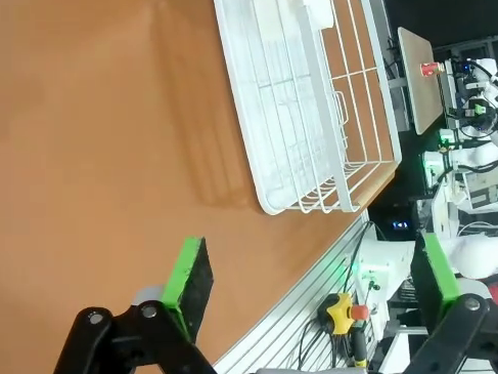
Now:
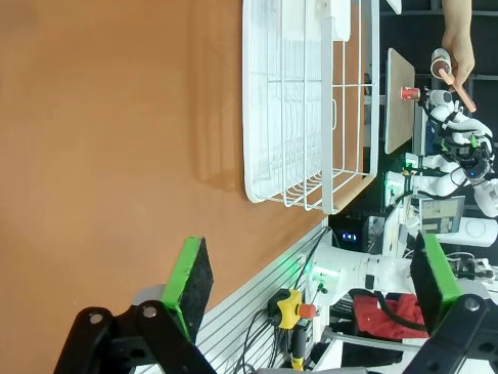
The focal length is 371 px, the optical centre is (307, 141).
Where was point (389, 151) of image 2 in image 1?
[420, 131]
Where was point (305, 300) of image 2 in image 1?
[358, 301]
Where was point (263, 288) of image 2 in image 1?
[309, 297]
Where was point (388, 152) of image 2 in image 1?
[419, 132]
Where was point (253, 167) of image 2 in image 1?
[265, 178]
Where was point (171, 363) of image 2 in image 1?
on the gripper
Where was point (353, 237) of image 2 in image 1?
[404, 224]
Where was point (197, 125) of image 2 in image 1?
[192, 148]
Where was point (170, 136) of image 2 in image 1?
[162, 165]
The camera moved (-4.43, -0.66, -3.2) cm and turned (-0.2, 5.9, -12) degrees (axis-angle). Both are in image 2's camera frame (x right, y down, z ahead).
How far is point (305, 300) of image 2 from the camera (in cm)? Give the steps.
Same point in image 1: (358, 301)
Lens distortion: too large to triangulate
Depth ≈ 97.6 cm
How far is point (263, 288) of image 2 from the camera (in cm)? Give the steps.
Same point in image 1: (309, 297)
Lens distortion: too large to triangulate
Depth ≈ 78.7 cm
